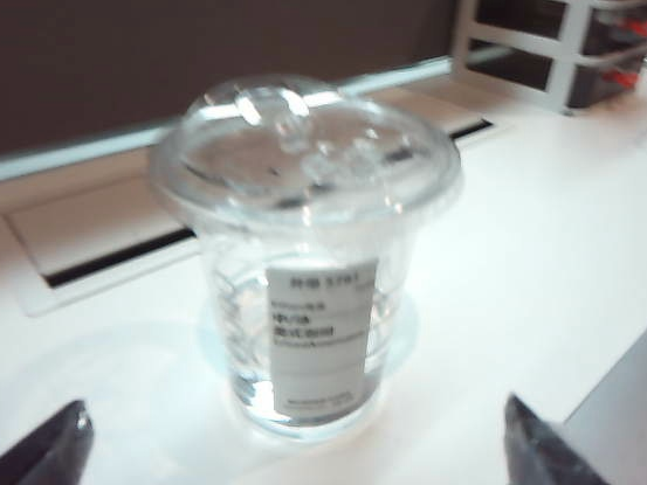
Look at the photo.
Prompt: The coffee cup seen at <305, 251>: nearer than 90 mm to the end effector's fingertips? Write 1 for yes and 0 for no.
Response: 1

